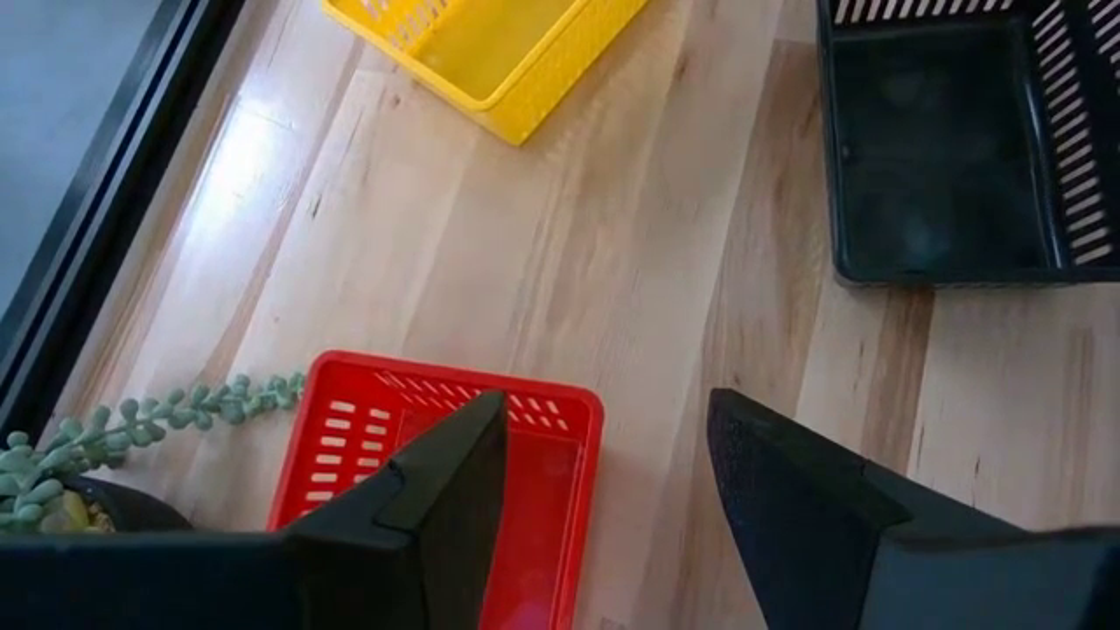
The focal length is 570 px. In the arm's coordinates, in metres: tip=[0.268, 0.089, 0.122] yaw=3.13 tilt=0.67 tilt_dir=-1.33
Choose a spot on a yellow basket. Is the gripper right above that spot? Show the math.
Yellow basket: pixel (499, 53)
Going straight down, the gripper lands at: (653, 459)
Offset right in the picture ~ -0.072 m
Offset up in the picture ~ 0.216 m
Picture right, in the arm's axes = (cos(yaw), sin(yaw)) = (cos(3.13), sin(3.13)) = (-1.000, 0.012)
Picture up, in the arm's axes = (-sin(yaw), cos(yaw)) = (-0.012, -1.000)
Move = offset right * picture right + offset up * picture up = -0.072 * (-1.000, 0.012) + 0.216 * (-0.012, -1.000) = (0.069, -0.217) m
Target = tip + move = (0.268, 0.089) + (0.069, -0.217) = (0.337, -0.128) m
Length of the move = sqrt(0.069**2 + (-0.217)**2) = 0.228 m
Lined up (within 0.02 m)? 0.228 >= 0.02, so no
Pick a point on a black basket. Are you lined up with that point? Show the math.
Black basket: pixel (973, 81)
Going straight down, the gripper lands at: (653, 459)
Offset right in the picture ~ 0.154 m
Offset up in the picture ~ 0.164 m
Picture right, in the arm's axes = (cos(yaw), sin(yaw)) = (cos(3.13), sin(3.13)) = (-1.000, 0.012)
Picture up, in the arm's axes = (-sin(yaw), cos(yaw)) = (-0.012, -1.000)
Move = offset right * picture right + offset up * picture up = 0.154 * (-1.000, 0.012) + 0.164 * (-0.012, -1.000) = (-0.156, -0.162) m
Target = tip + move = (0.268, 0.089) + (-0.156, -0.162) = (0.112, -0.073) m
Length of the move = sqrt((-0.156)**2 + (-0.162)**2) = 0.225 m
Lined up (within 0.02 m)? 0.225 >= 0.02, so no
